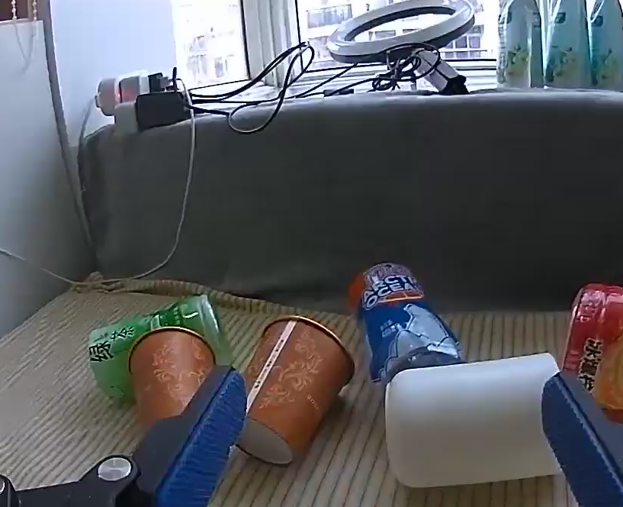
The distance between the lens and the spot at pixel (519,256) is 42.4 cm.
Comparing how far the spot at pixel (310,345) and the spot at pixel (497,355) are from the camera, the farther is the spot at pixel (497,355).
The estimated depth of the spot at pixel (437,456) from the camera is 22.0 cm.
